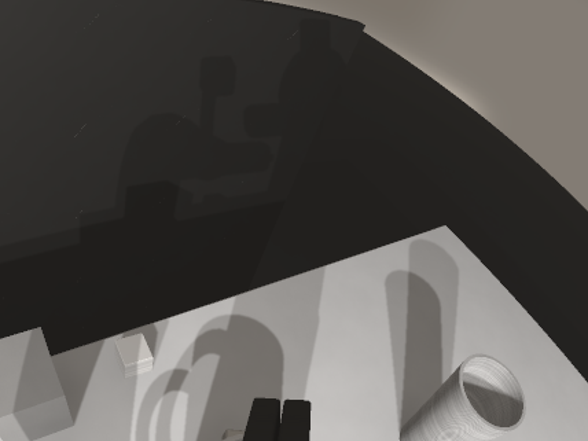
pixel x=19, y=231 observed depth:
583 mm
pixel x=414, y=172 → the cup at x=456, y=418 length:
2377 mm
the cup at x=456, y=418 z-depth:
274 mm
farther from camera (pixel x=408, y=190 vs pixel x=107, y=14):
pixel x=408, y=190
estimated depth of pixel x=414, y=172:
2526 mm
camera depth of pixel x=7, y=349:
231 mm
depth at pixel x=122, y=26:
480 mm
